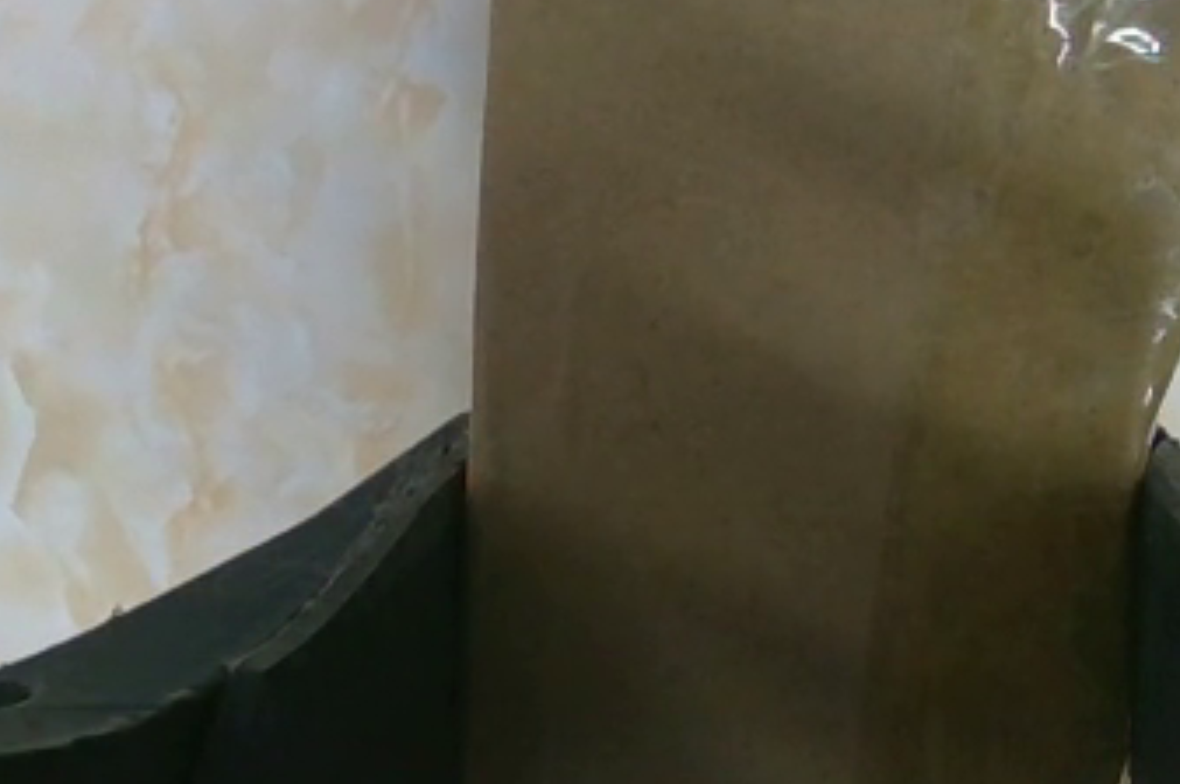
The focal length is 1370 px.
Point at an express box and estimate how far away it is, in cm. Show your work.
Pixel: (838, 407)
Opposite edges: (473, 392), (1141, 462)
Apparent span = √((1141 − 473)² + (462 − 392)²) = 672 px
True span ≈ 5.7 cm
Distance from the camera = focal length × true span / apparent span = 1370 × 5.7 / 672 = 11.6 cm
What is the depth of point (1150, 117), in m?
0.11
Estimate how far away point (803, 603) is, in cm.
11.8
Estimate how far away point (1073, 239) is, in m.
0.11
